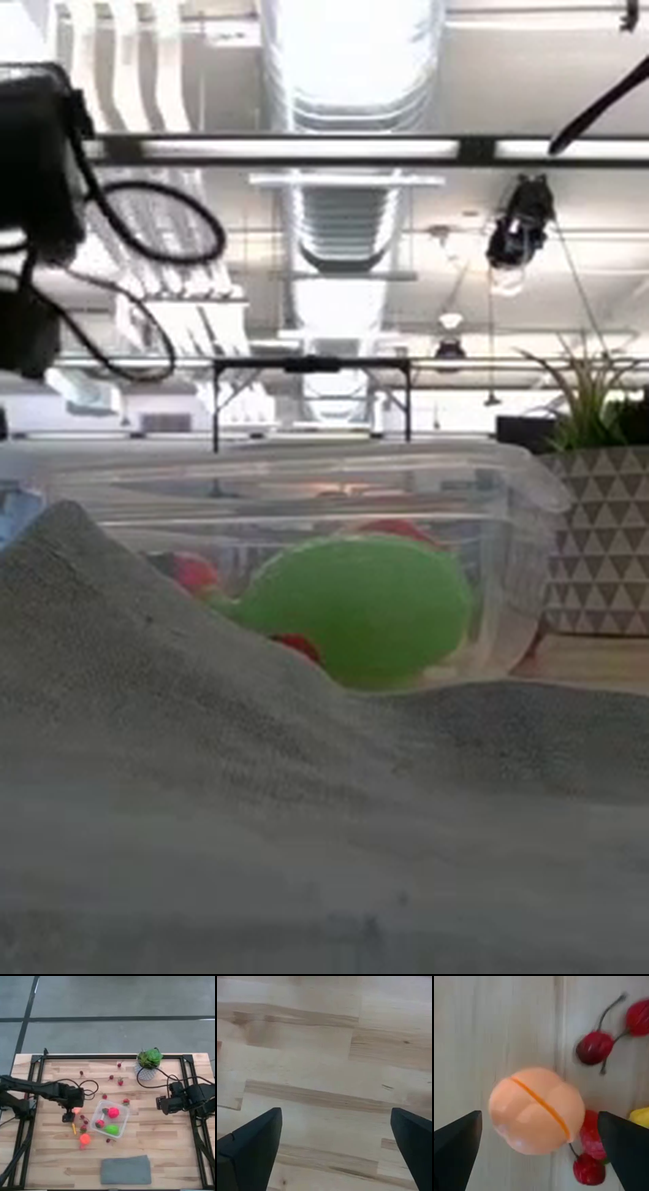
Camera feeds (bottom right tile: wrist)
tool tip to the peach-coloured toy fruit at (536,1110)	1.2 centimetres
